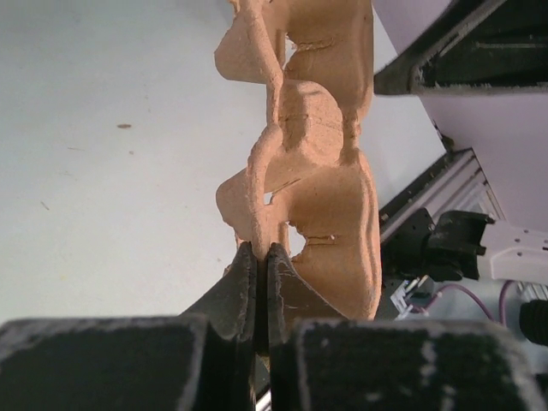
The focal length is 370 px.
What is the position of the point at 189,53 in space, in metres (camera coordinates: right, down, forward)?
(-0.109, -0.196, 0.473)

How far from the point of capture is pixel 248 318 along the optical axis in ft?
0.251

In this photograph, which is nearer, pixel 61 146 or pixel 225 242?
pixel 61 146

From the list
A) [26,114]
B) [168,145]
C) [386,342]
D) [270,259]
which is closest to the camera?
[386,342]

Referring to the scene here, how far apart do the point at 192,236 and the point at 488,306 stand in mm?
588

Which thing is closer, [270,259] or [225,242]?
[270,259]

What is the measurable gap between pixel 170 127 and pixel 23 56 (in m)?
0.164

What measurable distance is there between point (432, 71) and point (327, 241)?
102 mm

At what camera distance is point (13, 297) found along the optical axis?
1.118 ft

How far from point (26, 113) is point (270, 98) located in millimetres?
343

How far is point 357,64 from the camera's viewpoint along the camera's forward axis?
200 millimetres

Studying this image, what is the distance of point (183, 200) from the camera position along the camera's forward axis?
1.439ft

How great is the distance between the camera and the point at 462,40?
0.596 ft

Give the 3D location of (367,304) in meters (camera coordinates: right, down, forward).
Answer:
(0.049, 0.052, 0.193)

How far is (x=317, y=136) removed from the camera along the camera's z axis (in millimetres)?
160

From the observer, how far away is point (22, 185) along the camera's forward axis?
0.359 meters

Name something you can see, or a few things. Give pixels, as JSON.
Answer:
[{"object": "carrier", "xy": [323, 171]}]

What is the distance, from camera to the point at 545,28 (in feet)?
0.581
